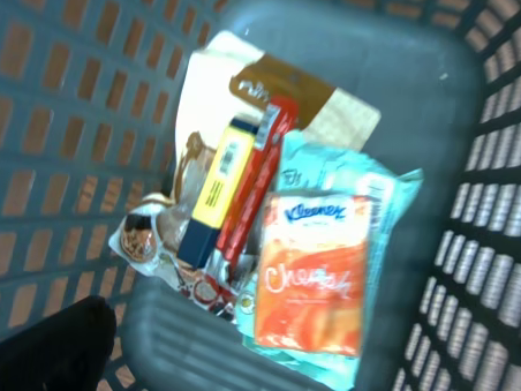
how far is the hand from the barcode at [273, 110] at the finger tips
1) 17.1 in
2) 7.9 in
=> 2
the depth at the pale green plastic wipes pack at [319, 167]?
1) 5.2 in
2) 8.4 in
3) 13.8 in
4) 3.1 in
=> 2
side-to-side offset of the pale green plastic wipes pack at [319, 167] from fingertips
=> Right: 0.3 in
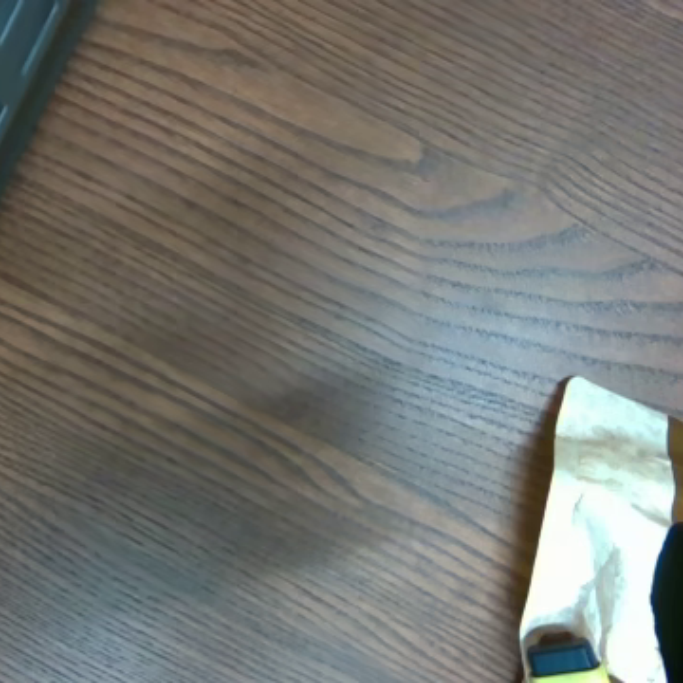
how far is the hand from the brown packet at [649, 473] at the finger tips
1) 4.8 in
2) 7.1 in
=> 2
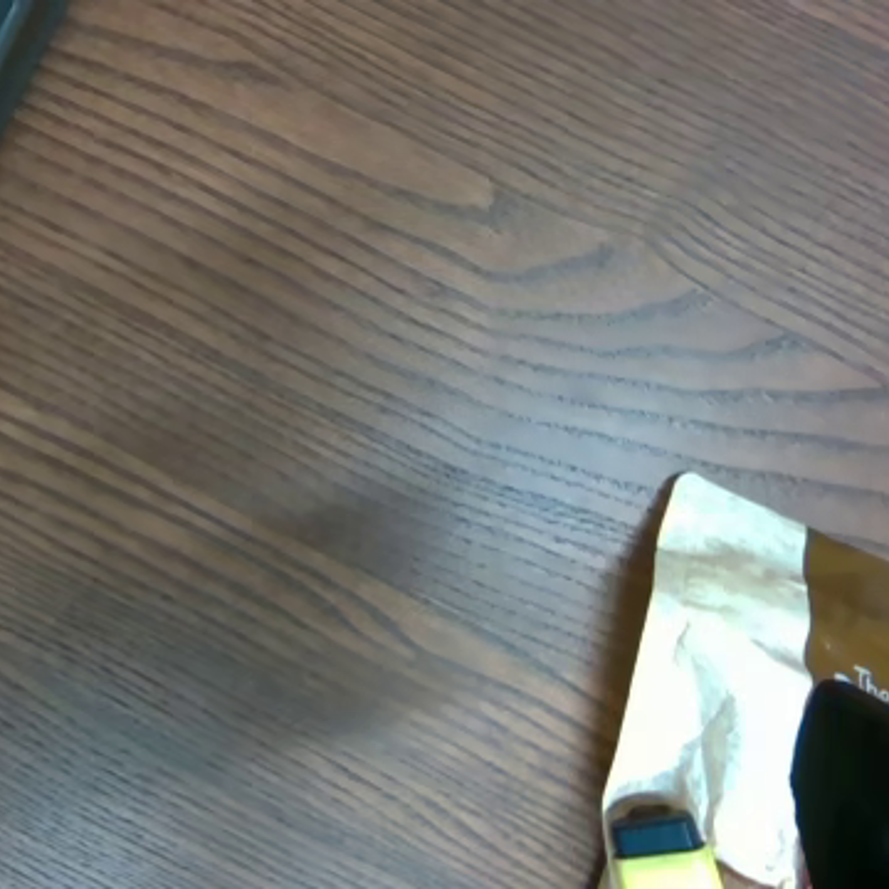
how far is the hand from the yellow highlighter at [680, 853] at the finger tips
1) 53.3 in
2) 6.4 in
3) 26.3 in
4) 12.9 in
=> 2
